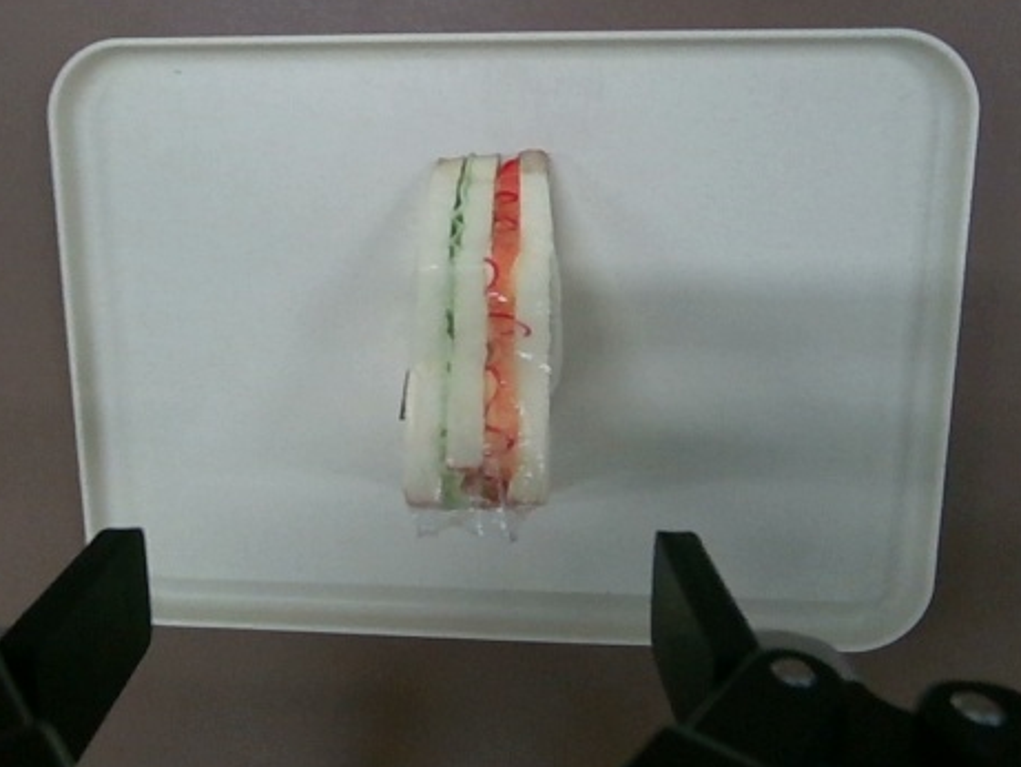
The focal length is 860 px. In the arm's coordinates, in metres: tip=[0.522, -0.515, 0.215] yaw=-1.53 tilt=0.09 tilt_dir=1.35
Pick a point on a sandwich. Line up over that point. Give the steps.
Sandwich: pixel (483, 335)
Where the gripper would land: (466, 362)
Offset right in the image ≈ 0.006 m
Offset up in the image ≈ 0.008 m
Image right, in the arm's axes = (cos(yaw), sin(yaw)) = (cos(-1.53), sin(-1.53)) = (0.041, -0.999)
Image up, in the arm's axes = (-sin(yaw), cos(yaw)) = (0.999, 0.041)
Move = offset right × image right + offset up × image up = 0.006 × (0.041, -0.999) + 0.008 × (0.999, 0.041) = (0.008, -0.006) m
New position = tip + move = (0.522, -0.515) + (0.008, -0.006) = (0.530, -0.521) m
Length of the move = √(0.008² + (-0.006)²) = 0.010 m
Lined up to begin with (within 0.02 m)? 0.010 < 0.02, so yes
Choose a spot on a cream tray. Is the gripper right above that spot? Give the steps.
Cream tray: pixel (754, 275)
Where the gripper would land: (466, 362)
Offset right in the image ≈ 0.115 m
Offset up in the image ≈ 0.018 m
Image right, in the arm's axes = (cos(yaw), sin(yaw)) = (cos(-1.53), sin(-1.53)) = (0.041, -0.999)
Image up, in the arm's axes = (-sin(yaw), cos(yaw)) = (0.999, 0.041)
Move = offset right × image right + offset up × image up = 0.115 × (0.041, -0.999) + 0.018 × (0.999, 0.041) = (0.023, -0.114) m
New position = tip + move = (0.522, -0.515) + (0.023, -0.114) = (0.545, -0.629) m
Length of the move = √(0.023² + (-0.114)²) = 0.116 m
Lined up (within 0.02 m)? 0.116 ≥ 0.02, so no
